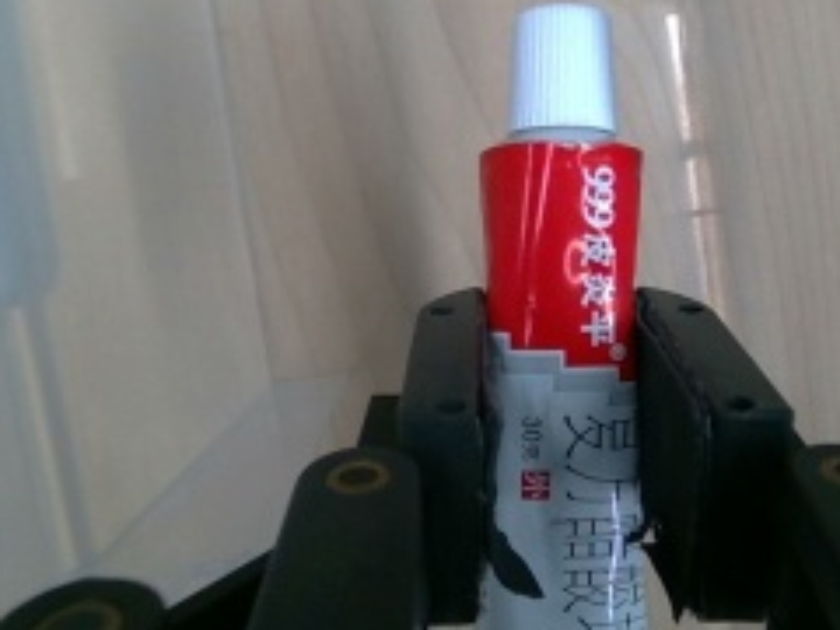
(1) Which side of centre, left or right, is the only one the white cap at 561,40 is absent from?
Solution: Left
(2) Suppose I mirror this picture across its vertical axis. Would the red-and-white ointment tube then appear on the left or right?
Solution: Left
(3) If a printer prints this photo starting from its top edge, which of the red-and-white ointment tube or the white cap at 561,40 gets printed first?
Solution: The white cap
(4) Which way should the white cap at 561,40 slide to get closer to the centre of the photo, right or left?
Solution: Left
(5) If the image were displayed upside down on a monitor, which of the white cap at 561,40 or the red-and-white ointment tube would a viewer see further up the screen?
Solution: The red-and-white ointment tube
